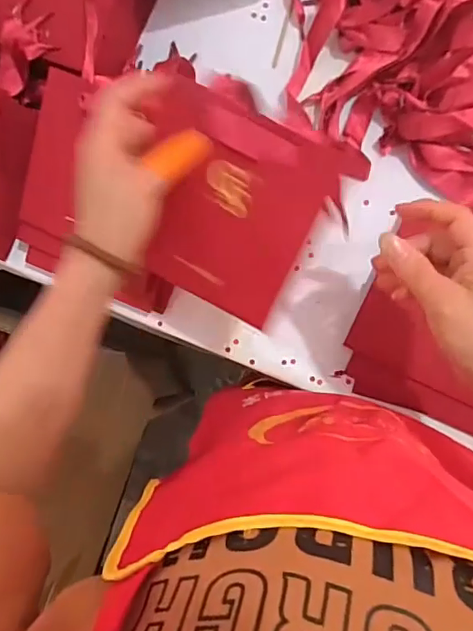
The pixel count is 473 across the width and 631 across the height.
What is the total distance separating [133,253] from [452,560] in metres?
0.246

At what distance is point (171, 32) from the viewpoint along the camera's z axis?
500 millimetres

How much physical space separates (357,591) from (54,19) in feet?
1.659

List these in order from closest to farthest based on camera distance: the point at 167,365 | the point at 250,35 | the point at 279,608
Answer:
the point at 279,608 < the point at 250,35 < the point at 167,365

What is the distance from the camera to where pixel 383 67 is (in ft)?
1.456

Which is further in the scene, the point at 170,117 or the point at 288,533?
the point at 170,117

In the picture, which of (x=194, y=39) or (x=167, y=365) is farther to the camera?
(x=167, y=365)

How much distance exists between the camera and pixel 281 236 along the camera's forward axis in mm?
348

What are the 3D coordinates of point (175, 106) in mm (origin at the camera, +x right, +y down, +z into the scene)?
(-41, -139, 329)

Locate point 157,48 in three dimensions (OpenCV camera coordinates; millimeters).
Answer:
(-80, -269, 500)

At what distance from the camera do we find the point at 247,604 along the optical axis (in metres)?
0.161

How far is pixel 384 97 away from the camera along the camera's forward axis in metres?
0.456

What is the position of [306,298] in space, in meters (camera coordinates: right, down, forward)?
(0.065, -0.016, 0.463)

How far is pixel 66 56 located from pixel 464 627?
0.508 m

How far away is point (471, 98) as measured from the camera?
1.384 ft

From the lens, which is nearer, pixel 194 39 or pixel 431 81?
pixel 431 81

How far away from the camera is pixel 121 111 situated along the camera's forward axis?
1.048 feet

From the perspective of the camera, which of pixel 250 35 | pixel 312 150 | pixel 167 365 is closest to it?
pixel 312 150

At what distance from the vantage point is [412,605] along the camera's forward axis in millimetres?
163

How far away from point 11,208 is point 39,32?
16.2 centimetres

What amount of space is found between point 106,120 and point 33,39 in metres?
0.211

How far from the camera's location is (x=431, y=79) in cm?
42.2
